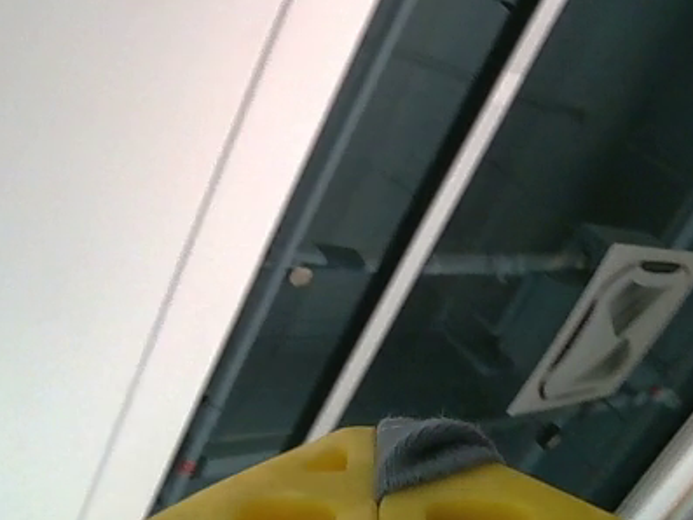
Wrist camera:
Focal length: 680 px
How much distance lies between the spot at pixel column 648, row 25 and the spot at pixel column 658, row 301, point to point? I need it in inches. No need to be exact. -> 52 in.
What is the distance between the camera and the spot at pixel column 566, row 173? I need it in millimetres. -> 3464 mm.
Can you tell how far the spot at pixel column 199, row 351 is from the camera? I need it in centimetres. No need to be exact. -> 180 cm.
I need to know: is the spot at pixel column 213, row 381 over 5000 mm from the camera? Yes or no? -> No.
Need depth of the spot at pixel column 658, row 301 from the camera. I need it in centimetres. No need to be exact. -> 321 cm.
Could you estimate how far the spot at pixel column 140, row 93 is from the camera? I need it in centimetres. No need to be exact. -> 128 cm.
